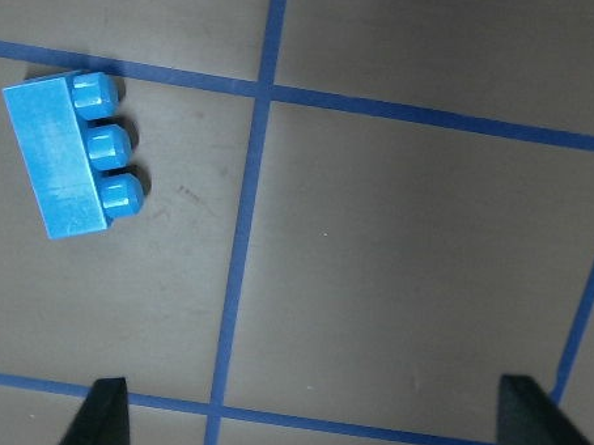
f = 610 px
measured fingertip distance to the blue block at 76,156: 24.0 centimetres
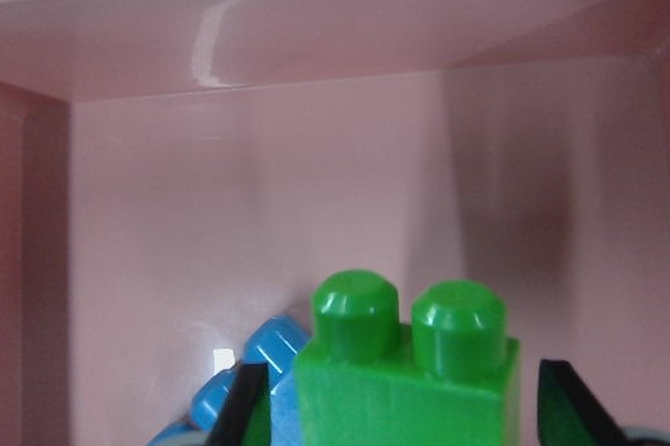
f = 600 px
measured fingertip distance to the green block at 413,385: 1.8 centimetres
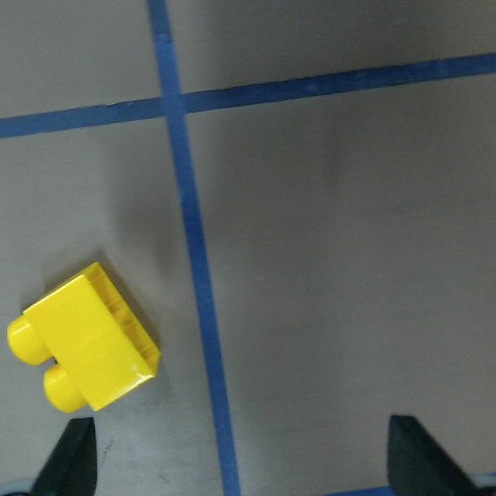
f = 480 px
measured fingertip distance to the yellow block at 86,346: 10.7 centimetres
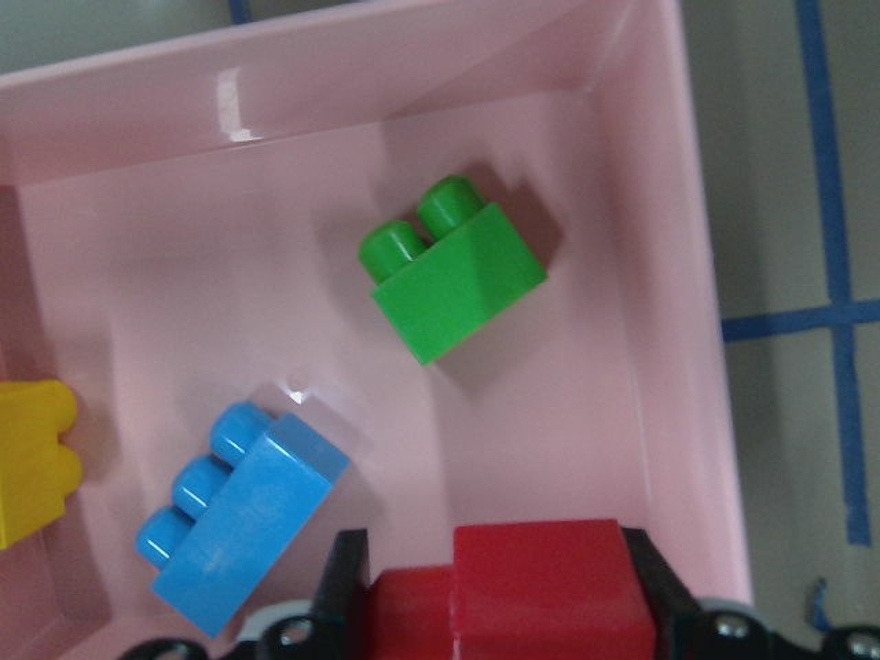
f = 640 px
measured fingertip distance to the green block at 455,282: 12.4 centimetres
